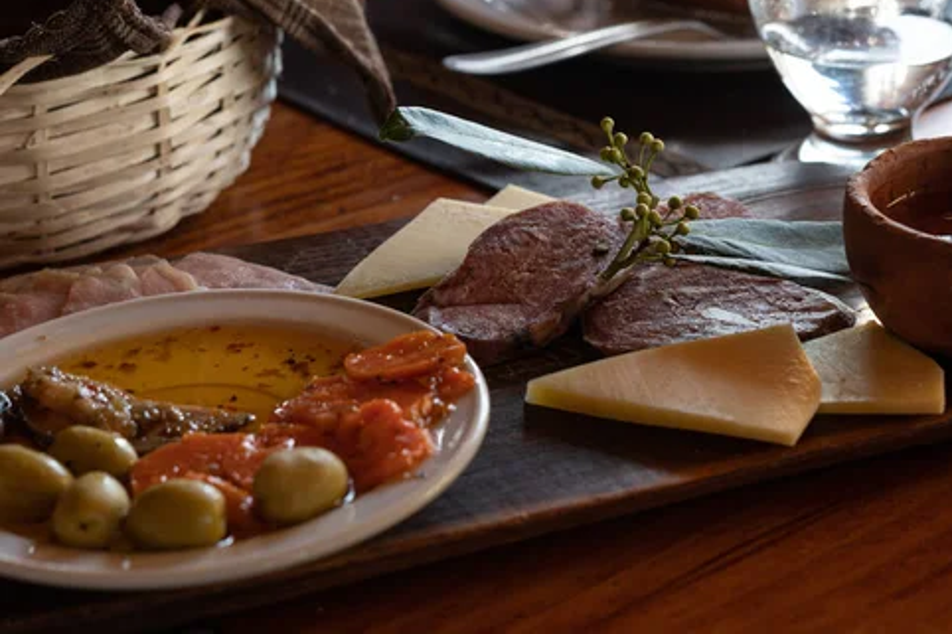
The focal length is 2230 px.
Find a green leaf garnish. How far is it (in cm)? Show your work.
Pixel: (648, 210)
Opposite edges: (396, 111), (846, 277)
Span in pixels = sqrt((846 - 396)^2 + (277 - 111)^2) = 480 px
Actual span: about 16.1 cm
Distance from the camera = focal length * actual span / span in pixels = 2230 * 16.1 / 480 = 74.8 cm
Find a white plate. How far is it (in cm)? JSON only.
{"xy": [563, 4], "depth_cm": 102.6}
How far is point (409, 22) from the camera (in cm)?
103.9
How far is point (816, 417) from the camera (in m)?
0.678
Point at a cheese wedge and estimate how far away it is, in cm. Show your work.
Pixel: (698, 386)
Opposite edges: (528, 390), (818, 386)
Span in pixels = sqrt((818 - 528)^2 + (390 - 386)^2) = 290 px
Actual span: about 8.8 cm
Distance from the camera = focal length * actual span / span in pixels = 2230 * 8.8 / 290 = 67.7 cm
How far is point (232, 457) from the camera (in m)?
0.634
